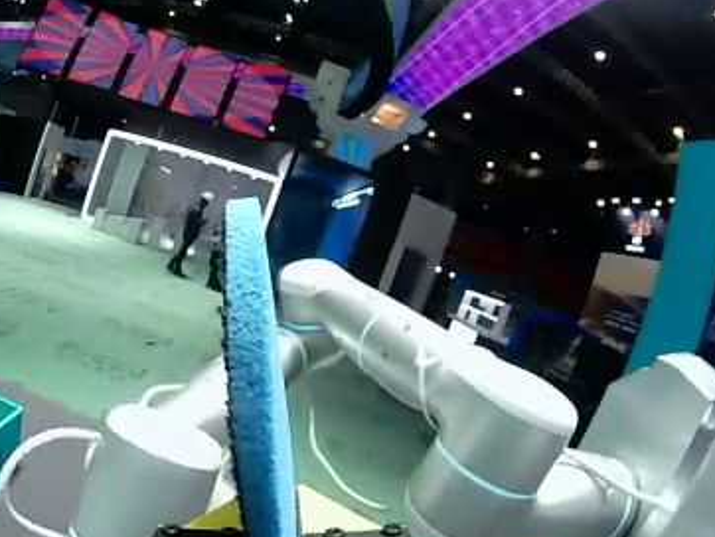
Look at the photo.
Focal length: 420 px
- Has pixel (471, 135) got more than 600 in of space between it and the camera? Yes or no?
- no
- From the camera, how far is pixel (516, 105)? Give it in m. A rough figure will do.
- 5.82 m
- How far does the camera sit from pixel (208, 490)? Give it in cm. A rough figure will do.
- 26 cm
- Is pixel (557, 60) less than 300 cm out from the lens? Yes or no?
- no
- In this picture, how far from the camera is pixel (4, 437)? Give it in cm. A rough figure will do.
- 49 cm
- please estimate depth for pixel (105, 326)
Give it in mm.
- 3363 mm
